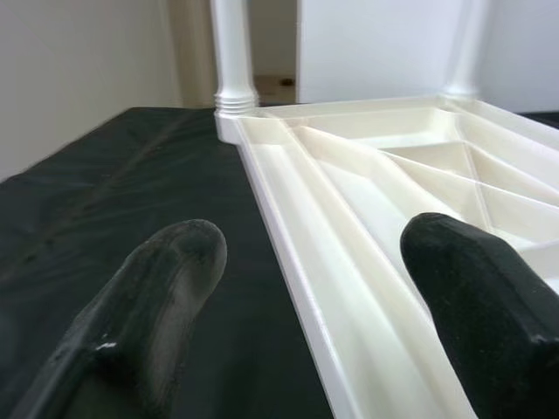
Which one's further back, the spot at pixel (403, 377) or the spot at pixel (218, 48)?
the spot at pixel (218, 48)
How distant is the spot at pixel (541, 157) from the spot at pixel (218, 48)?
13.3 inches
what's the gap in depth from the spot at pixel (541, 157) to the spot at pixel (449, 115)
4.9 inches
